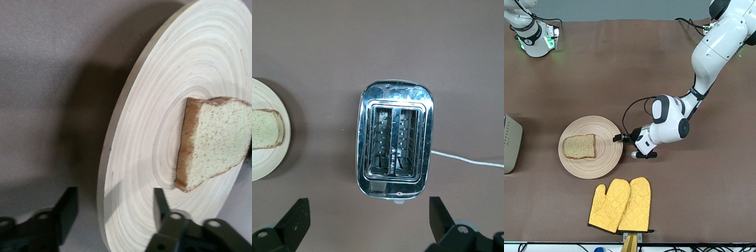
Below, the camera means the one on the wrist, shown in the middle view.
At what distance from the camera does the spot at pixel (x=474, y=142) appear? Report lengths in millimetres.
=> 587
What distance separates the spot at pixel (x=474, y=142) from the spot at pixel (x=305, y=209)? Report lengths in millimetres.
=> 557
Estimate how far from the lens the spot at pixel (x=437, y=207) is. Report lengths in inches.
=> 5.1
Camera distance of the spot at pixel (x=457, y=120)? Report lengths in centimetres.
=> 58.3
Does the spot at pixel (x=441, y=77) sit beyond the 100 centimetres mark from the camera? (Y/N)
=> N
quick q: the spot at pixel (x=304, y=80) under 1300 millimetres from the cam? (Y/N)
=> Y
